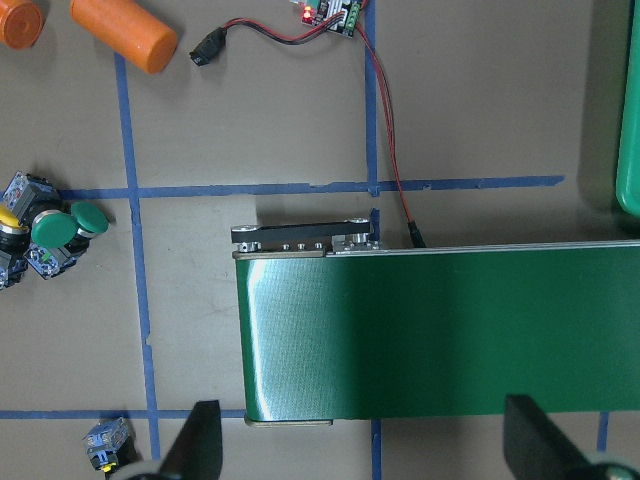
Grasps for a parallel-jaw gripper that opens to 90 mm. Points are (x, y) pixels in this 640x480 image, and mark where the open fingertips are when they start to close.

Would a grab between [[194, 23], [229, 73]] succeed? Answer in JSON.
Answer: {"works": true}

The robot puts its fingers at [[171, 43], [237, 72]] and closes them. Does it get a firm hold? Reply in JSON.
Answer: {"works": false, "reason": "blocked"}

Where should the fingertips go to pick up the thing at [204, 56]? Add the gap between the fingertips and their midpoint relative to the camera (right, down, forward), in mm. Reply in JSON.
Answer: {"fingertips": [[195, 33], [226, 61]], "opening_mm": 38, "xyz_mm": [-107, -181, 437]}

